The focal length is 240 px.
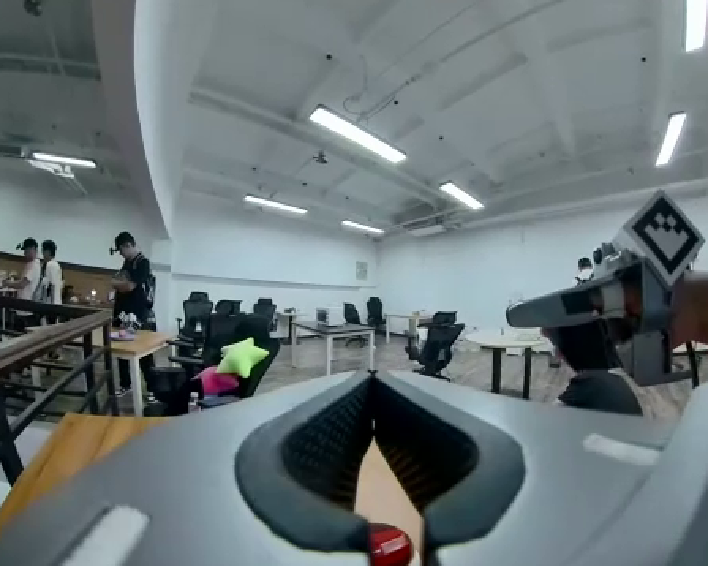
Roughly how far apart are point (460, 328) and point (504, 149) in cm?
327.8

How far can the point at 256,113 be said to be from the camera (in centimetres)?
254.5

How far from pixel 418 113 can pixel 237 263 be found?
4.728 metres

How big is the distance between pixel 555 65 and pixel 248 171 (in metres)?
5.143

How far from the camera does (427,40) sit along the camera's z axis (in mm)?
1647

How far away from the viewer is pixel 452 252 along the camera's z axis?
5644 mm

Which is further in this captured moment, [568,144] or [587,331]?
[568,144]

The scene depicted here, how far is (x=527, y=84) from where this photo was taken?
77.29 inches

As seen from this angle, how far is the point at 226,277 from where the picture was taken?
200.16 inches

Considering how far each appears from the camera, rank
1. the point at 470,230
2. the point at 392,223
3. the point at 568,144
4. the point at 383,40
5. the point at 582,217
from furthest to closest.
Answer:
the point at 392,223 → the point at 470,230 → the point at 582,217 → the point at 568,144 → the point at 383,40

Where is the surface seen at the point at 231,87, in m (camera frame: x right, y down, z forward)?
(-1.588, -2.369, 2.245)

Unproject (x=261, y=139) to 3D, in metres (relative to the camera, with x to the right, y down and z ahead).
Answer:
(-1.503, -2.220, 3.274)

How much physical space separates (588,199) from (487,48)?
3.367m

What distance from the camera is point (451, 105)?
2.532m

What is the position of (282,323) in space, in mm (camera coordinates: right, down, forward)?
(-1768, 1002, 5801)

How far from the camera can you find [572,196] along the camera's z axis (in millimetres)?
3246

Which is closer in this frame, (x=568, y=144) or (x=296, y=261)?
(x=568, y=144)

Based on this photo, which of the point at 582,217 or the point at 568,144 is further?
the point at 582,217

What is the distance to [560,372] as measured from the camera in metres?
2.876

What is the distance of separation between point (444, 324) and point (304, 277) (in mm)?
4252

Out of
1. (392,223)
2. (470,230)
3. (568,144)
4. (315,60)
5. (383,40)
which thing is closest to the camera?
(383,40)

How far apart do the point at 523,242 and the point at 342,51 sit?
485.1 cm

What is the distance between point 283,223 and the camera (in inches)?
228.55
